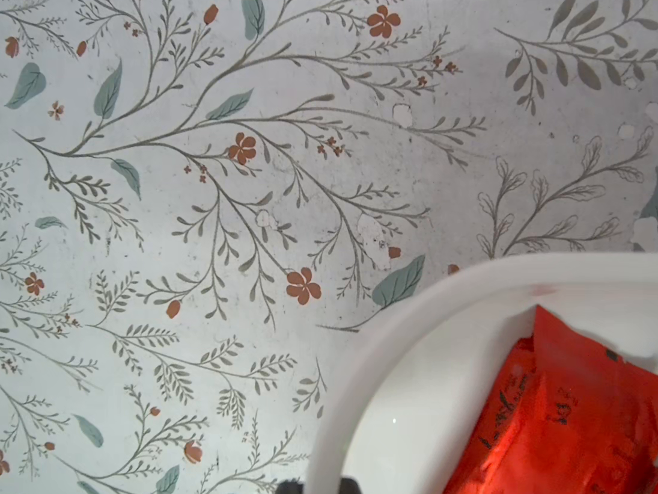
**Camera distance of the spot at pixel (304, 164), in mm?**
Roughly 213 mm.

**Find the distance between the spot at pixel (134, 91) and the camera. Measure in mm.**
Roughly 239 mm.

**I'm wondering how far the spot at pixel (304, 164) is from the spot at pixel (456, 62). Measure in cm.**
Roughly 8.5 cm.

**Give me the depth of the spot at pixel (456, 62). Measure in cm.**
Roughly 19.3 cm.

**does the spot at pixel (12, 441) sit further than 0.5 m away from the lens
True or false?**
False.

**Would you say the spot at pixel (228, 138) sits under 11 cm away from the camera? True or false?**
False.

